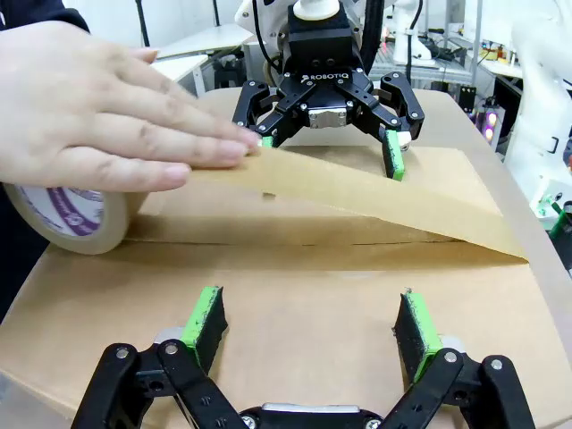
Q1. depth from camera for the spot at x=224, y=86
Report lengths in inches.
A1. 103.0 inches

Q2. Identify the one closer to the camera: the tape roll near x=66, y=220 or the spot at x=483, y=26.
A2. The tape roll near x=66, y=220

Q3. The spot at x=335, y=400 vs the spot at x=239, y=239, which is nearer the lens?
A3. The spot at x=335, y=400

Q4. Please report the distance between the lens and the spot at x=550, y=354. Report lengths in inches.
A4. 4.4 inches

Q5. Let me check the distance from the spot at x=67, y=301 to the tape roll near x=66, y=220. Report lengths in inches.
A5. 2.1 inches

